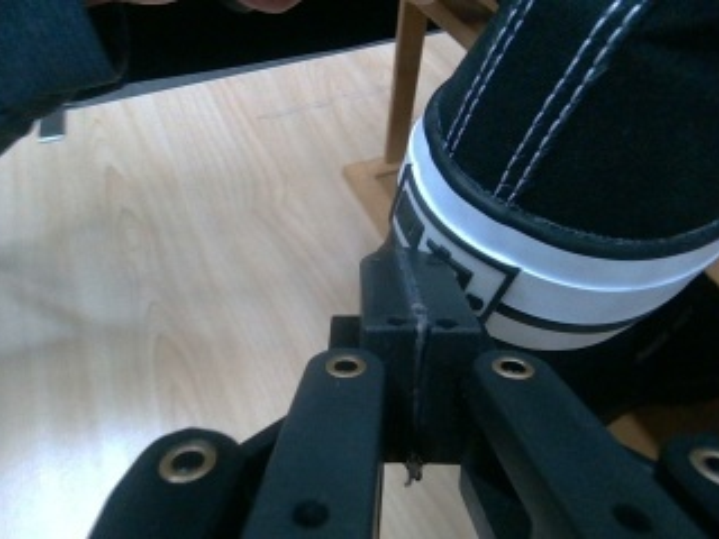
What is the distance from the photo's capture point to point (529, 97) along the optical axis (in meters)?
0.11

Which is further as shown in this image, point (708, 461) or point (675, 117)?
point (675, 117)

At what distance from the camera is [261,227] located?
0.39 metres

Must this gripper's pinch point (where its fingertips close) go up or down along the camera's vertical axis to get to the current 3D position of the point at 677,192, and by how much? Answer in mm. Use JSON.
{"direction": "up", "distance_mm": 24}

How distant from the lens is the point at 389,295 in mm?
92

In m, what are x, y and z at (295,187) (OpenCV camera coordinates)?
(-0.055, -0.070, 0.416)

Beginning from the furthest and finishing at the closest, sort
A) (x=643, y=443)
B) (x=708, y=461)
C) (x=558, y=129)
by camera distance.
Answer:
(x=643, y=443), (x=558, y=129), (x=708, y=461)

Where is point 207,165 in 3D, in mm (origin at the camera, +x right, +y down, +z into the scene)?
(-133, -92, 426)

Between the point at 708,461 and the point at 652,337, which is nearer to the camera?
the point at 708,461

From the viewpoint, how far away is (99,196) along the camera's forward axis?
15.62 inches

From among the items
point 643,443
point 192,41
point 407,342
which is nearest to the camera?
point 407,342

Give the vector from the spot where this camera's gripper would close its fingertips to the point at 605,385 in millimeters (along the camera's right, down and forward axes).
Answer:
(121, 54, 143)

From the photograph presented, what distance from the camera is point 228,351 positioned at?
32.1 centimetres

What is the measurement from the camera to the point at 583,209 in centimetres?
11.5

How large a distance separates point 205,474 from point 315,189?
37.3 centimetres

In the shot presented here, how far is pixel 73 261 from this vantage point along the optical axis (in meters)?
0.36

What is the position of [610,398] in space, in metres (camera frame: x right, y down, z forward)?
(0.136, 0.070, 0.267)

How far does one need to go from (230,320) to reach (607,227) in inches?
10.58

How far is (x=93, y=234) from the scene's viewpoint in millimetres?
373

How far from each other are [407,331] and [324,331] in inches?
10.05

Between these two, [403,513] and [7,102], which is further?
[403,513]

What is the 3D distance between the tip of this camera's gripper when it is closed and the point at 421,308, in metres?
0.03

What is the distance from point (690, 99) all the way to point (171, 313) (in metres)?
0.31

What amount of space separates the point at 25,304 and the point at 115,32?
0.22 metres

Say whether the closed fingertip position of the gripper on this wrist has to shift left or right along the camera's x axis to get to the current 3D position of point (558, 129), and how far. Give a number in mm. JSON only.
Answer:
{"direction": "right", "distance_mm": 37}

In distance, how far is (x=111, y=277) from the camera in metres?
0.35

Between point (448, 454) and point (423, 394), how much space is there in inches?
0.47
